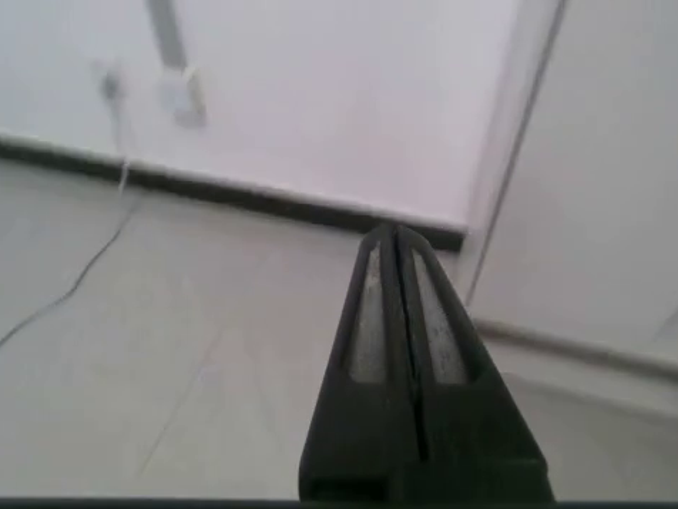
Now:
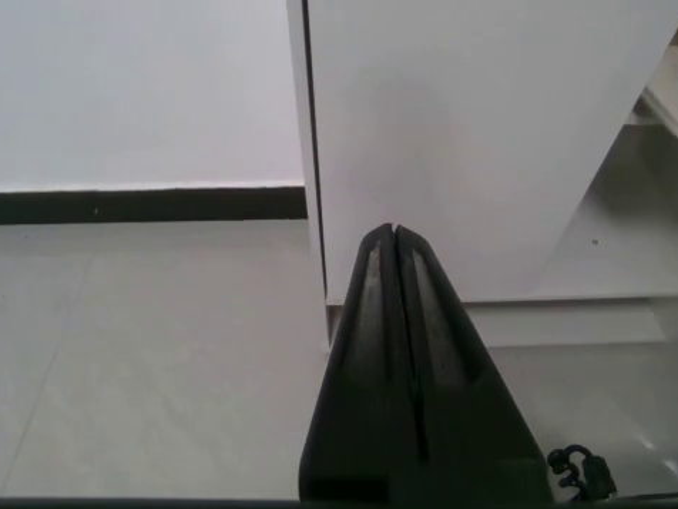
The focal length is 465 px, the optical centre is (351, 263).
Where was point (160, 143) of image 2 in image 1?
[356, 166]
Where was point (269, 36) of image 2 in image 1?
[470, 105]
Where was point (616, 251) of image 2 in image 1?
out of view
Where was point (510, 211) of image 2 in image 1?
[647, 278]
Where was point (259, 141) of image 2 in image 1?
[434, 181]
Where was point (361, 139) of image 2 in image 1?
[547, 198]
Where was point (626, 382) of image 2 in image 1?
out of view
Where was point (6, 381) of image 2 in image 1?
[205, 317]
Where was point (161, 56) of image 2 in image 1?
[383, 104]
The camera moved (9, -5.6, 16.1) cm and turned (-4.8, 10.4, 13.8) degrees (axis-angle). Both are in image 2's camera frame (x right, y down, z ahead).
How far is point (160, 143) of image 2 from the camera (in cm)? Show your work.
Match in image 1: (356, 166)
Lens distortion: small
With the camera's turn undone = (356, 166) rotated by (4.8, -10.4, -13.8) degrees = (241, 135)
Disparity in x = 241 - 160 = 81 px
Pixels from centre = 241 - 351 = -110 px
Depth = (focal length * move right - pixels from centre * move ahead) / disparity = (465 * 9 - (-110) * 16.1) / 81 = (4185 - (-1771)) / 81 = 5956 / 81 = 73.5 cm
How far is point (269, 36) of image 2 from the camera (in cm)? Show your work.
Match in image 1: (470, 105)
Lens distortion: small
With the camera's turn undone = (470, 105) rotated by (4.8, -10.4, -13.8) degrees = (341, 50)
Disparity in x = 341 - 269 = 72 px
Pixels from centre = 341 - 351 = -10 px
Depth = (focal length * move right - pixels from centre * move ahead) / disparity = (465 * 9 - (-10) * 16.1) / 72 = (4185 - (-161)) / 72 = 4346 / 72 = 60.4 cm
